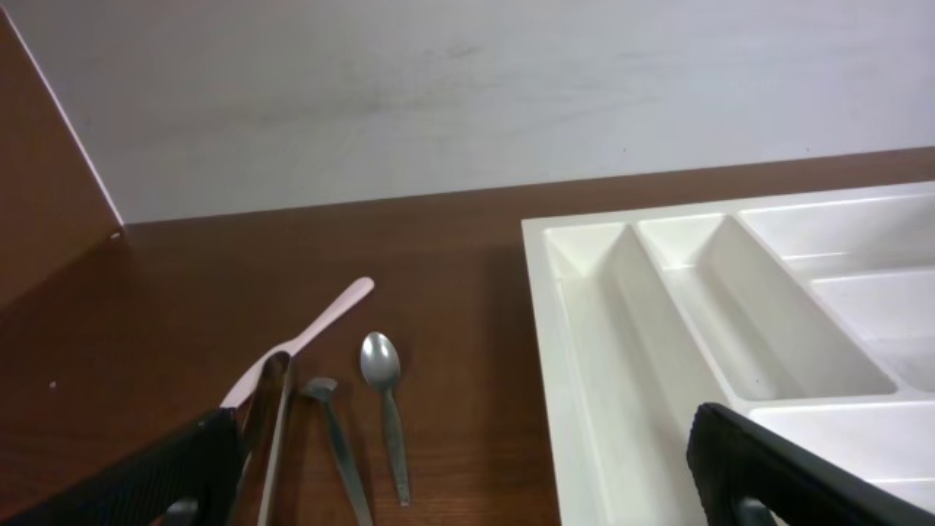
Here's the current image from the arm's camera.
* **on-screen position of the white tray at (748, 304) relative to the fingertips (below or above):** above
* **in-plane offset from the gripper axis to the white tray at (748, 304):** 8.4in right, 4.5in down
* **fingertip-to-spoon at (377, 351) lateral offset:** 2.5in left
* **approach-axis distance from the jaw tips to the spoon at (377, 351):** 7.9in
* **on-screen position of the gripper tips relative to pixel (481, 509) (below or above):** above
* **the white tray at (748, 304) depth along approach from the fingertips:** 9.4in
